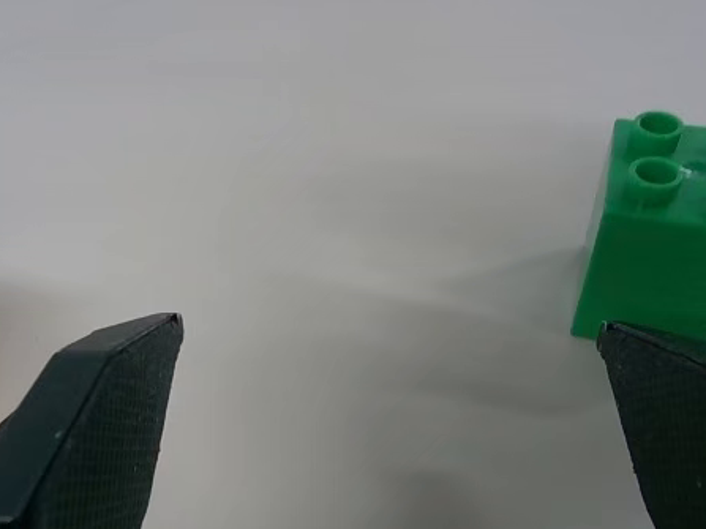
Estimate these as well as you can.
1. At what distance from the camera does the point at (490,436) appear in meters?
roughly 0.126 metres
2. The point at (48,441) or the point at (425,468): which one is nearer the camera?
the point at (48,441)
3. What's the camera depth reading for the point at (670,381) in meters?
roughly 0.080 metres
